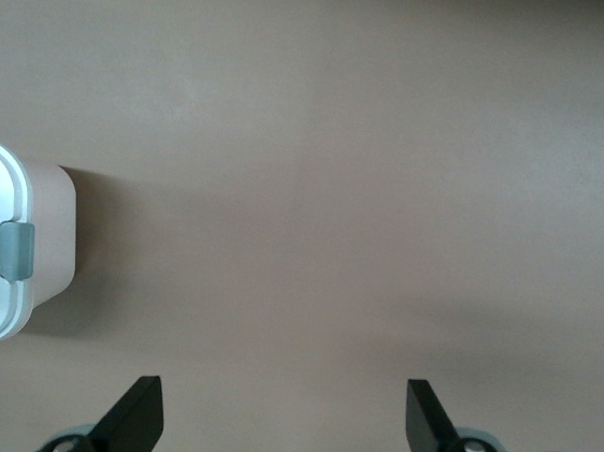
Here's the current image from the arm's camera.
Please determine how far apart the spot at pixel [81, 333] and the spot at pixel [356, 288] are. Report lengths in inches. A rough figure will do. 17
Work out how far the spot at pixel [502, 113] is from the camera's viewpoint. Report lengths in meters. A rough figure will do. 0.57
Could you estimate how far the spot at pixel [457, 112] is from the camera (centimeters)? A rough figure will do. 57
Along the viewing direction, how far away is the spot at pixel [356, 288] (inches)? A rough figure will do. 24
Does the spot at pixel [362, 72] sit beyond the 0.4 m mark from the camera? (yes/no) Yes
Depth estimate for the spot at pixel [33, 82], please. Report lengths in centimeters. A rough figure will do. 60
